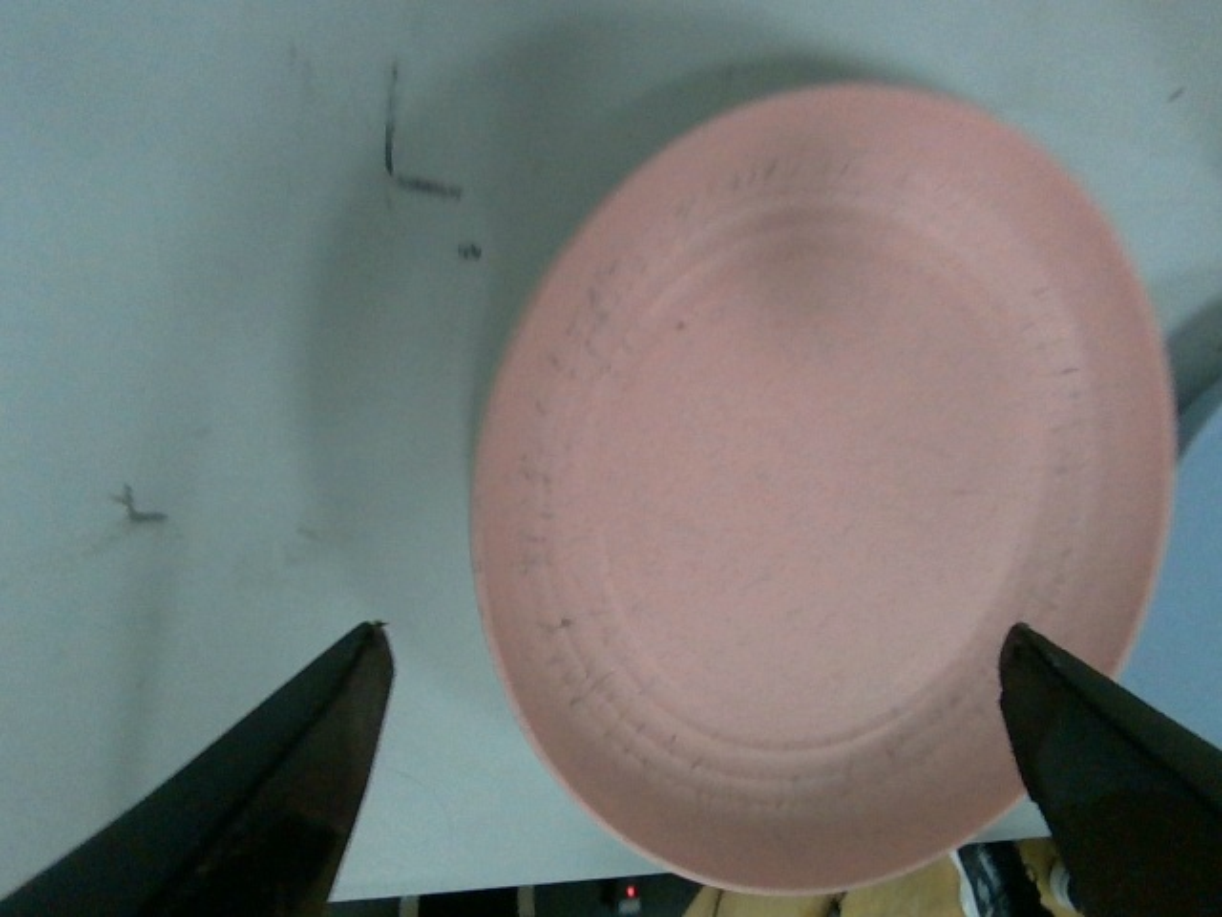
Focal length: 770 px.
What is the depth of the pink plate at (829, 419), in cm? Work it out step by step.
Physical size ≈ 21.7 cm
Edges: (580, 799), (1061, 170)
Size in the image = √((1061 − 580)² + (799 − 170)²) = 792 px
Distance from the camera = focal length × physical size / size in the image = 770 × 21.7 / 792 = 21.1 cm
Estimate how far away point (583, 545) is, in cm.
20.8
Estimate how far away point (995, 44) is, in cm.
24.1
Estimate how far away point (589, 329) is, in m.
0.197
